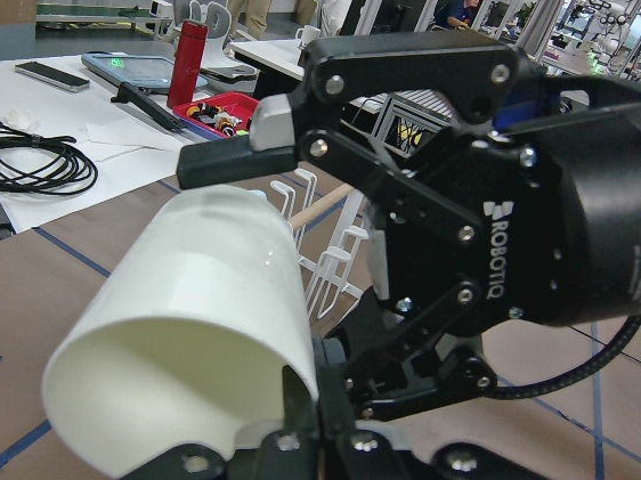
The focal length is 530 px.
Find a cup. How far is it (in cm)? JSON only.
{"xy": [173, 359], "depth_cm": 16.0}
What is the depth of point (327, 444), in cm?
12.5
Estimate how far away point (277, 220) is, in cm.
17.6
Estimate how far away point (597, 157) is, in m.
0.16
